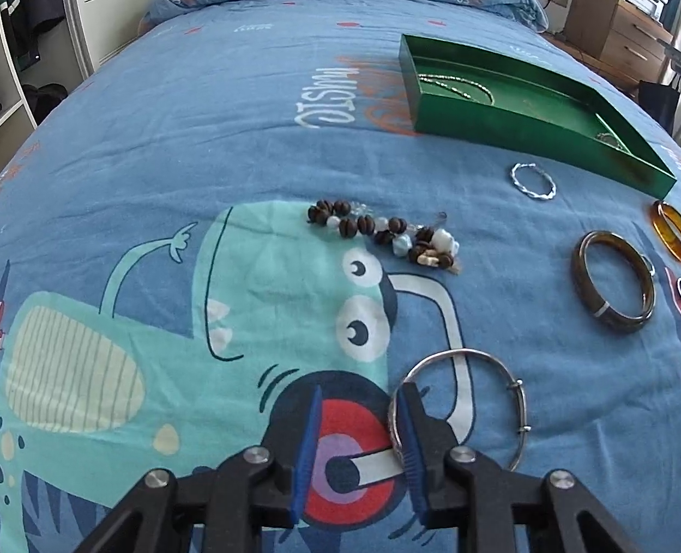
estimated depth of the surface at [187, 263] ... 17.8 cm.
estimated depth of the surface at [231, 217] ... 19.5 cm.
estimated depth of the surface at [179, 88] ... 32.8 cm.
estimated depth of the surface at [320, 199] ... 20.1 cm.
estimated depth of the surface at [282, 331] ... 15.7 cm.
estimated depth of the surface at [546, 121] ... 21.0 cm.
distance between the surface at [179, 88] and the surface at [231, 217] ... 27.1 cm.
